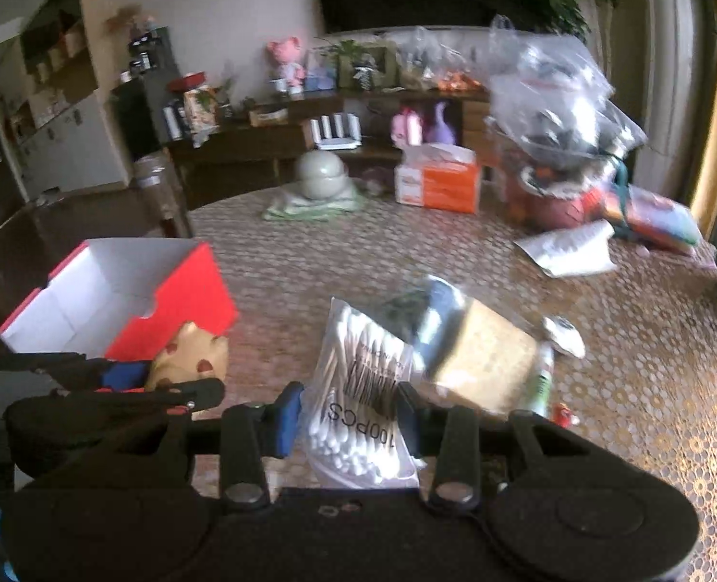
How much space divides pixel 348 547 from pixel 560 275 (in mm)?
464

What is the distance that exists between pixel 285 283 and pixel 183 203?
25.0 centimetres

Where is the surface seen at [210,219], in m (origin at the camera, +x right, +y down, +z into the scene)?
(-0.290, -0.143, 0.657)

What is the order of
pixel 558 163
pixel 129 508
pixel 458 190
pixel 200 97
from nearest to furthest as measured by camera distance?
pixel 129 508
pixel 558 163
pixel 458 190
pixel 200 97

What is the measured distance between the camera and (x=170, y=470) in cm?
5.6

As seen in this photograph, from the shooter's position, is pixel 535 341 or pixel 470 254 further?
pixel 470 254

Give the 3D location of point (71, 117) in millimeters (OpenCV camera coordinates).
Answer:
(-2676, -1684, 2251)

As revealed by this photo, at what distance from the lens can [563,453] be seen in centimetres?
6.8

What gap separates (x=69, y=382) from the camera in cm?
15.4

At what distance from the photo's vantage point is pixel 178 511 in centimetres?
4.5

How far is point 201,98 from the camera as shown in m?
2.03

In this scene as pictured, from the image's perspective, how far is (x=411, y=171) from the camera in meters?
0.55

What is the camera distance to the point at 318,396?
0.448 ft

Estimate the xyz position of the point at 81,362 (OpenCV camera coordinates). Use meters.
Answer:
(-0.173, 0.043, 0.172)

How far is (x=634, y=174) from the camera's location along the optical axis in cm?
134.3

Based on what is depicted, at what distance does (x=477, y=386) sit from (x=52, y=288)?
22.19 inches

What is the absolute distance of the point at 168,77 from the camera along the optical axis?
2029 mm

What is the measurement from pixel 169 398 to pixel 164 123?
269.0cm

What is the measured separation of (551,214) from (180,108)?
2469 mm

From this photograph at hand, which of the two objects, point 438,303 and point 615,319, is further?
point 615,319

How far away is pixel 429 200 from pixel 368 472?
1.646 feet

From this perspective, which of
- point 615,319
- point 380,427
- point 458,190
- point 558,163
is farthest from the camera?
point 458,190
